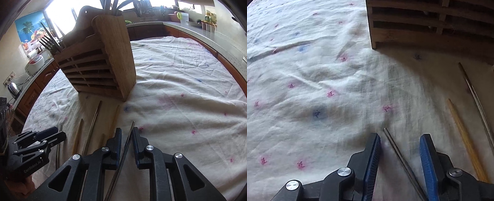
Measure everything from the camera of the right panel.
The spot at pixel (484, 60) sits 0.16 meters from the camera.
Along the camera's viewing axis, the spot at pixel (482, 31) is 0.13 meters out.
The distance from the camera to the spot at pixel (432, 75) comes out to 0.15 meters.
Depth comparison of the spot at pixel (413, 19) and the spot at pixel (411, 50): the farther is the spot at pixel (411, 50).
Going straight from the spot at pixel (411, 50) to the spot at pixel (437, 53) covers 0.03 meters.
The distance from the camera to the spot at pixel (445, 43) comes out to 0.16 meters.
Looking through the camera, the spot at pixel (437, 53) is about 0.17 meters away.
